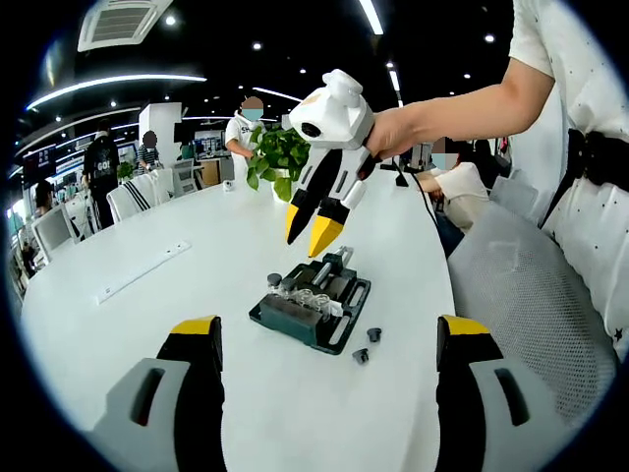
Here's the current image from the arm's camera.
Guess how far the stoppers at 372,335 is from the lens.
22.8 cm
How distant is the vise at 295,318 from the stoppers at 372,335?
9.8 cm
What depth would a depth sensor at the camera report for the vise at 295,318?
21.8 cm
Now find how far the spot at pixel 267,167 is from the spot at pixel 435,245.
57.9 cm
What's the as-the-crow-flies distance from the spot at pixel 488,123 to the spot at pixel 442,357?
26.2 cm
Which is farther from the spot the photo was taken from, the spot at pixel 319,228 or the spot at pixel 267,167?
the spot at pixel 267,167
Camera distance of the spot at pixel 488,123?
17.1 cm
